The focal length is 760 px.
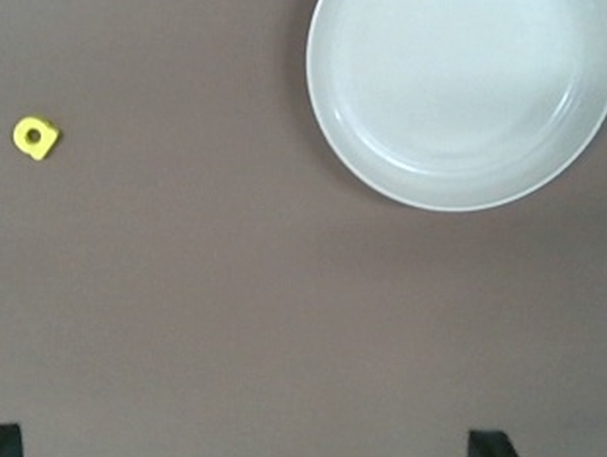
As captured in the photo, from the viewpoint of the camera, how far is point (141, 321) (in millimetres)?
552

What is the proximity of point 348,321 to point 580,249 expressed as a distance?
0.173m

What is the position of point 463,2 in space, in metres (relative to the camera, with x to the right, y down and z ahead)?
(0.101, -0.142, 0.466)

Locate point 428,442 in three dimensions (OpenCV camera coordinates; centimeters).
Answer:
(9.6, 16.4, 59.7)

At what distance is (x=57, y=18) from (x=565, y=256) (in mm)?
381

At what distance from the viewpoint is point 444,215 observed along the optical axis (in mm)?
526

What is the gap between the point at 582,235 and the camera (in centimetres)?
53.4

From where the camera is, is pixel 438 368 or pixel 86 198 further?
pixel 438 368

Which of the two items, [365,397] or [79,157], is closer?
[79,157]

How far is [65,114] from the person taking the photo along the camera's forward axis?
492mm

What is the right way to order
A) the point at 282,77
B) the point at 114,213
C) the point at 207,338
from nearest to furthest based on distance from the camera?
the point at 282,77 < the point at 114,213 < the point at 207,338

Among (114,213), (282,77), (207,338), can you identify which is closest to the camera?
(282,77)

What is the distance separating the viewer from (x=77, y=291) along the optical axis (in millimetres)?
542

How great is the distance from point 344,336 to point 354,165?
5.52 inches

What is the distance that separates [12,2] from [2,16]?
0.036ft

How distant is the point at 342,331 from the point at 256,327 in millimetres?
63

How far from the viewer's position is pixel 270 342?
56.1 centimetres

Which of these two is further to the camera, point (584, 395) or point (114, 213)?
point (584, 395)

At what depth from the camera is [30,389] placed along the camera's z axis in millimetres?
572

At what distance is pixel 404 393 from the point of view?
0.580 m

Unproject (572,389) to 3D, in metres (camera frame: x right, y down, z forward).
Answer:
(0.204, 0.121, 0.582)

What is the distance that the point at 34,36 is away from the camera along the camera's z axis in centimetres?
47.3

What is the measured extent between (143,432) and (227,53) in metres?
0.298
